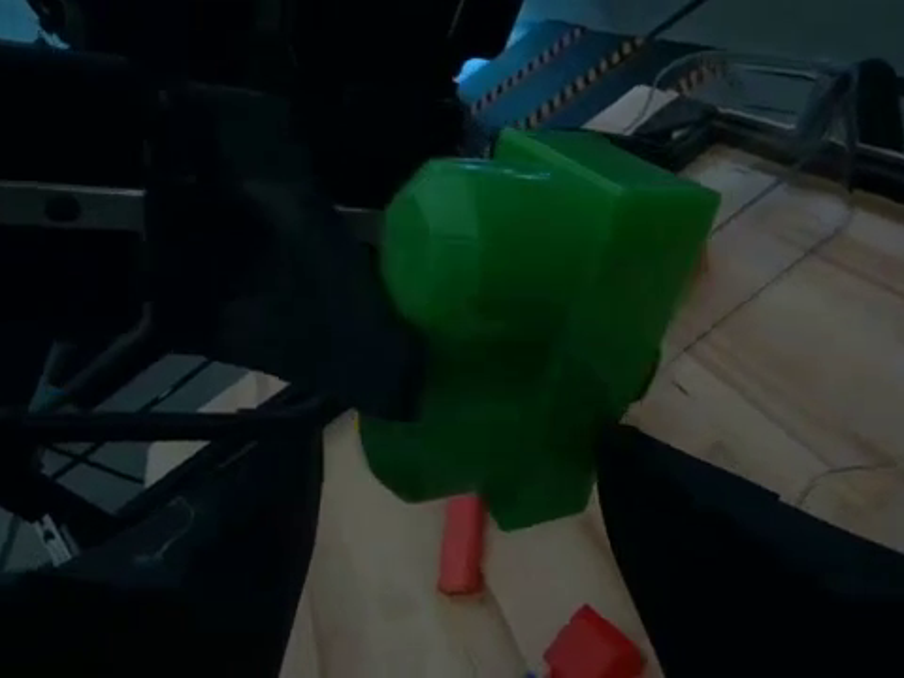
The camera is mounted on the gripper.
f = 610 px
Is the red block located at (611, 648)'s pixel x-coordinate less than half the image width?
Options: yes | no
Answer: no
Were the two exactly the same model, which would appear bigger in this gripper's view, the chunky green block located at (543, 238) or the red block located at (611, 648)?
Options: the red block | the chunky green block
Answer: the chunky green block
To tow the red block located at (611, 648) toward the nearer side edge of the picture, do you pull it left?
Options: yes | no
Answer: no
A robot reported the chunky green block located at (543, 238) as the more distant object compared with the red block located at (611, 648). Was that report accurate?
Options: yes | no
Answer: no
